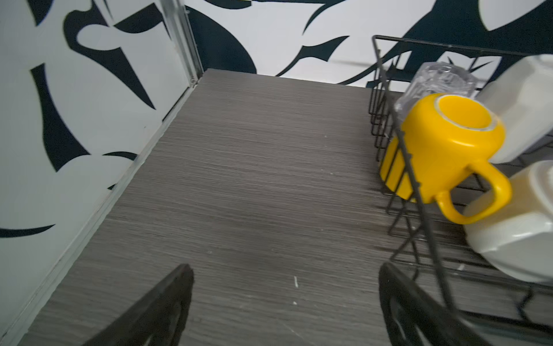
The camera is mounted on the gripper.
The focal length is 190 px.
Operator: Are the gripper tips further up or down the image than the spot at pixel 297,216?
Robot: down
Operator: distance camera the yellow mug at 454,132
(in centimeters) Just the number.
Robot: 16.2
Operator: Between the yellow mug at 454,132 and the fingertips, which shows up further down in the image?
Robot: the fingertips
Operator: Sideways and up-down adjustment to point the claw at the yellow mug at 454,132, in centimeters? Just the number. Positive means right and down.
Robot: 14.5, -3.9
